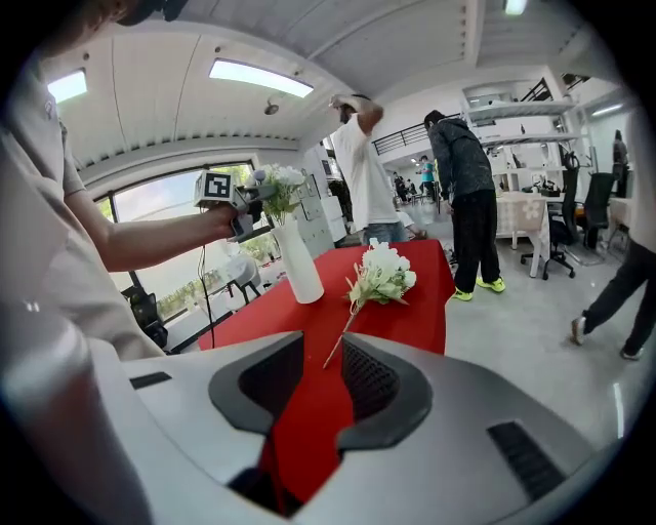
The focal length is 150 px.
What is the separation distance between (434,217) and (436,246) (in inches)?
127.35

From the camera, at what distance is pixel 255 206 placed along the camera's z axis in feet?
1.23

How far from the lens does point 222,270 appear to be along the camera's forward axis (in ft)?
8.07

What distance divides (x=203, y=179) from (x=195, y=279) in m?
2.74

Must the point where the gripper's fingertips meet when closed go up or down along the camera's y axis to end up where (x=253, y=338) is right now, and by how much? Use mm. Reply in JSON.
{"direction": "down", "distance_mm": 157}

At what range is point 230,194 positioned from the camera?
28.0 centimetres

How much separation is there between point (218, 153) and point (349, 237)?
10.317ft

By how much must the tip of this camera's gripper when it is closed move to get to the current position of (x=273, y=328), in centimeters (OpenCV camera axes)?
(-13.4, 13.5, 27.8)

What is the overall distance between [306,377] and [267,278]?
249.2cm

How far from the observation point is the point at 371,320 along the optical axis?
1.010ft

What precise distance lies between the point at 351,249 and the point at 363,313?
1.681 ft

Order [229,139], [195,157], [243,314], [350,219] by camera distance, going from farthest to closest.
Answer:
[350,219]
[229,139]
[195,157]
[243,314]

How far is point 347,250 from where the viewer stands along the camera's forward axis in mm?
825

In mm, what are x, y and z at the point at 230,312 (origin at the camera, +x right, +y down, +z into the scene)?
(-1548, 865, 2208)

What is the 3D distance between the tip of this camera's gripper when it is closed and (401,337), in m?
0.21

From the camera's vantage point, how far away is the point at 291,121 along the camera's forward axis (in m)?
2.39

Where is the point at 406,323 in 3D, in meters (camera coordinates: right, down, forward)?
(0.155, 0.125, 0.267)

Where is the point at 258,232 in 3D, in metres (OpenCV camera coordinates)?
(-1.374, -0.543, 3.012)

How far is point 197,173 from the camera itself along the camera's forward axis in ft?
6.83

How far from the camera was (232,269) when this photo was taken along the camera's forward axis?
2.08m

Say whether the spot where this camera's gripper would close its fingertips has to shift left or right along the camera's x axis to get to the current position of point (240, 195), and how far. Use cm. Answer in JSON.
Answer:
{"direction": "left", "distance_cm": 17.8}

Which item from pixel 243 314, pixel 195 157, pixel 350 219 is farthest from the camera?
pixel 350 219

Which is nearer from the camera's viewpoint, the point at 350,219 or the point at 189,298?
the point at 189,298

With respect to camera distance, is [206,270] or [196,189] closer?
[196,189]

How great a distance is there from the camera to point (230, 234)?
32.3 cm

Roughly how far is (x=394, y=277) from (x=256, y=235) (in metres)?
3.12

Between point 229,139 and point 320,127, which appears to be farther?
point 320,127
